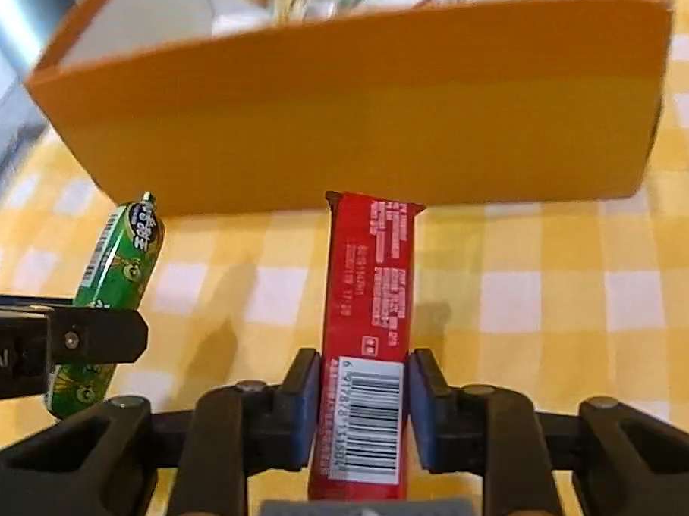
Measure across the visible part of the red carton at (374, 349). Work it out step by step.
Real size ≈ 2.1 cm
Endpoints: (323, 346), (408, 351)
Apparent size = sqrt((408 - 323)^2 + (351 - 346)^2) = 85 px
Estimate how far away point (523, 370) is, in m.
0.223
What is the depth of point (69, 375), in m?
0.162
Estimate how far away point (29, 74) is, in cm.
24.2
